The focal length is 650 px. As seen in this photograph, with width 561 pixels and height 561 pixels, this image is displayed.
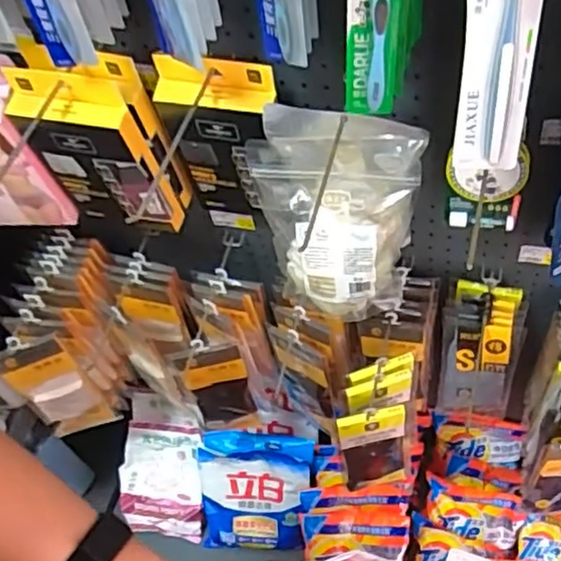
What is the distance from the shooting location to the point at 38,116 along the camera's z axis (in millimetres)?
819

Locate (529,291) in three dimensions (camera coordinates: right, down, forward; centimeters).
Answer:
(35.2, 1.3, 88.8)

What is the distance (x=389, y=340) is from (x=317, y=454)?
1.262ft

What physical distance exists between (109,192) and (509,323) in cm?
55.0

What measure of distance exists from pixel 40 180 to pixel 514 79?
601 millimetres

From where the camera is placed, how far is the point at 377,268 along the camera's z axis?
2.439 ft

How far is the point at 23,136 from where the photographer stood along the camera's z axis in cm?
82.8

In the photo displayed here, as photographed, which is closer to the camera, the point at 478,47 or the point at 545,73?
the point at 478,47

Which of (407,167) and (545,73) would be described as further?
(545,73)

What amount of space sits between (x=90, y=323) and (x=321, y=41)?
1.893ft

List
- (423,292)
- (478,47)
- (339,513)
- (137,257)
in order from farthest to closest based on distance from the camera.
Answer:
(339,513), (137,257), (423,292), (478,47)

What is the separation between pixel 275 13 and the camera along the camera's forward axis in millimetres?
677

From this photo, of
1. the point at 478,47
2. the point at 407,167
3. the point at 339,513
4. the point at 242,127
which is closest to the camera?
the point at 478,47

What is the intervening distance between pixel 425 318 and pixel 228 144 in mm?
344

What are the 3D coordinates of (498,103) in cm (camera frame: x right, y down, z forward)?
(18.3, -14.6, 55.4)

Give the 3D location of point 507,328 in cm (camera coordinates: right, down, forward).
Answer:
(31.8, 6.5, 87.5)

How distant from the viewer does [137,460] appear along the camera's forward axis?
132.9cm

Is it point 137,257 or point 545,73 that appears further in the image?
point 137,257

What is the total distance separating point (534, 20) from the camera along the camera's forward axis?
0.50 metres

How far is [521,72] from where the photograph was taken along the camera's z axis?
1.736 ft

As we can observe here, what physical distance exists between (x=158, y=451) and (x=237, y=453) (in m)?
0.18

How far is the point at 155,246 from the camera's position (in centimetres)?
106.4

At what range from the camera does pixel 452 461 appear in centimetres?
124.3
